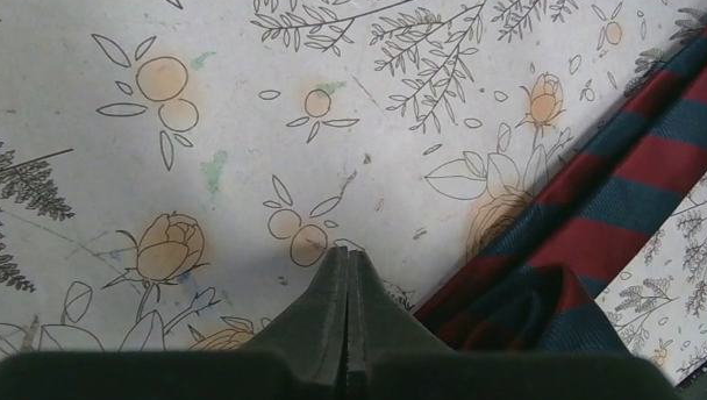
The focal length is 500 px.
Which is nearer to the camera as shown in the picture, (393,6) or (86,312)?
(86,312)

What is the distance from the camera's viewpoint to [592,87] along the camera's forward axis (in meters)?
0.195

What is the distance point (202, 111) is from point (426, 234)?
0.081 m

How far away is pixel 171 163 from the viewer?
13.1cm

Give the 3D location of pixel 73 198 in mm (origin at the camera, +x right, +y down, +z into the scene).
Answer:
(-68, 0, 122)

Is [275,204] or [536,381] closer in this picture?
[536,381]

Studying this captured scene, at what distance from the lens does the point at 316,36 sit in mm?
145

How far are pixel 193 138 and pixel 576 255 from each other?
0.137 metres

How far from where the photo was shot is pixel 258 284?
143mm

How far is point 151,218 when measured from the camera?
0.130 m

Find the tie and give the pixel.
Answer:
[677, 134]

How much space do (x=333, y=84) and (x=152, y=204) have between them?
0.061 metres

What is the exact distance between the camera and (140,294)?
0.426 feet

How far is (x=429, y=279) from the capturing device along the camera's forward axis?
16.9cm

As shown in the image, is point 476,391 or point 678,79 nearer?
point 476,391

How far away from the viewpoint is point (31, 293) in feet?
0.392

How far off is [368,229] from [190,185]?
0.181ft

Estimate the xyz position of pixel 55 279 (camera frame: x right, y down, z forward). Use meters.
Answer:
(-0.072, 0.019, 0.121)
